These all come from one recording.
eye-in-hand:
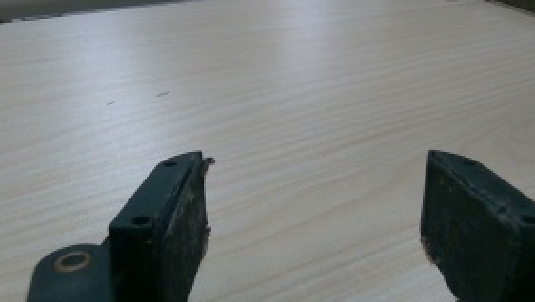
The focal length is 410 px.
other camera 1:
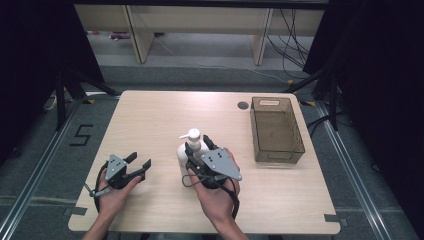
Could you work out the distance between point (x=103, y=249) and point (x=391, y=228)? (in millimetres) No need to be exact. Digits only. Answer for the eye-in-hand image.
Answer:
145
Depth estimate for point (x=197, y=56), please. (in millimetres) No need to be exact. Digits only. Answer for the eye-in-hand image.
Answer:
342
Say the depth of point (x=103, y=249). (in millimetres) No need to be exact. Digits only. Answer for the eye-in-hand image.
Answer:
69
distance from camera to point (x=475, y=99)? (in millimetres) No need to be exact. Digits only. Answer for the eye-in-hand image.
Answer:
288
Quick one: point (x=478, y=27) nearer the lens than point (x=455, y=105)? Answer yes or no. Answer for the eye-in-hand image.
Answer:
no
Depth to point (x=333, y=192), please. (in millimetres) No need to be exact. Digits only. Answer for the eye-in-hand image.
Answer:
206
